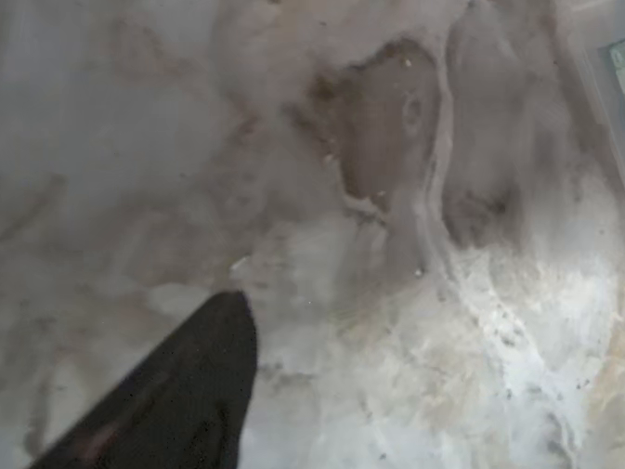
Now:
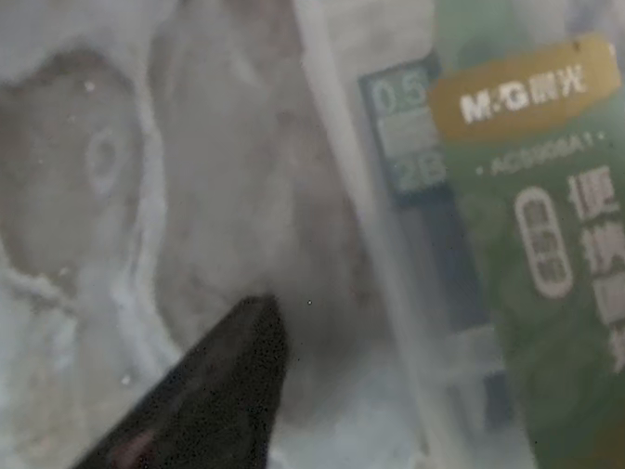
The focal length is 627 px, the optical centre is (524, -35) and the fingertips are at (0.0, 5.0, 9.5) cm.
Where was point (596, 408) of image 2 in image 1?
out of view
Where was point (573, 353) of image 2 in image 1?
out of view
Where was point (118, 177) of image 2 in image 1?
[422, 124]
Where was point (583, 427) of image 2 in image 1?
out of view
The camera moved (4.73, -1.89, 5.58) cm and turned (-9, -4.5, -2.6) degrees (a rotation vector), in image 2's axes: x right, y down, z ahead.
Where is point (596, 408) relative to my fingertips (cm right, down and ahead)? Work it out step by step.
Match in image 1: out of view, so can't triangulate
Depth ≈ 7.6 cm
Right of the camera ≈ 0.9 cm
Down from the camera ≈ 5.0 cm
Offset = (right, down, depth) − fingertips = (0.9, 5.0, 7.6) − (0.0, 5.0, 9.5) = (0.9, 0.0, -1.9) cm
Between the fingers? yes
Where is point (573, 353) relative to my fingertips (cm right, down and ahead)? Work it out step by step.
Match in image 1: out of view, so can't triangulate
Depth ≈ 7.5 cm
Right of the camera ≈ 0.6 cm
Down from the camera ≈ 4.4 cm
Offset = (right, down, depth) − fingertips = (0.6, 4.4, 7.5) − (0.0, 5.0, 9.5) = (0.6, -0.6, -2.0) cm
Between the fingers? maybe
